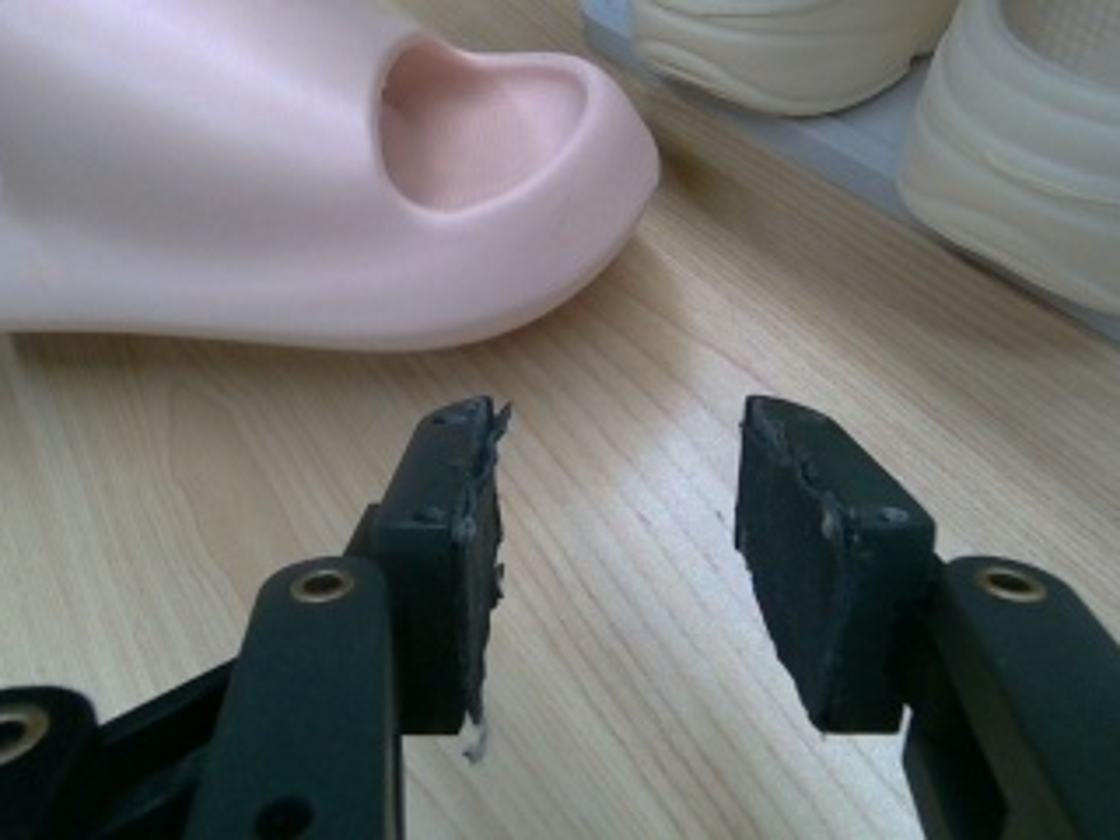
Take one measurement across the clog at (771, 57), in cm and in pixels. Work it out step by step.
True size: about 7.3 cm
Edge pixels: (645, 57), (911, 57)
Size in pixels = 911 - 645 = 266 px
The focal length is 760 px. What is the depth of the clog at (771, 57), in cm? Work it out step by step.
Depth = focal length * true size / size in pixels = 760 * 7.3 / 266 = 20.9 cm
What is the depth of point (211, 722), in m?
0.07
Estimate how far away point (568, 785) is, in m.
0.16
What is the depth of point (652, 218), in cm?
22.8
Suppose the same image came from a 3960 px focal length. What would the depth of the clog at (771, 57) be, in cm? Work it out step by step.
Depth = focal length * true size / size in pixels = 3960 * 7.3 / 266 = 108.7 cm
